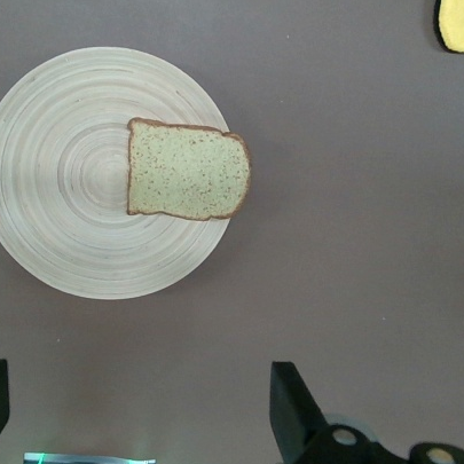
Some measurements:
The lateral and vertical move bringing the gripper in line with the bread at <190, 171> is 34 millimeters to the right and 67 millimeters up.
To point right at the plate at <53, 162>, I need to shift 131 millimeters to the left and 77 millimeters up.
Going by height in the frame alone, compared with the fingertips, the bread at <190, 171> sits higher.
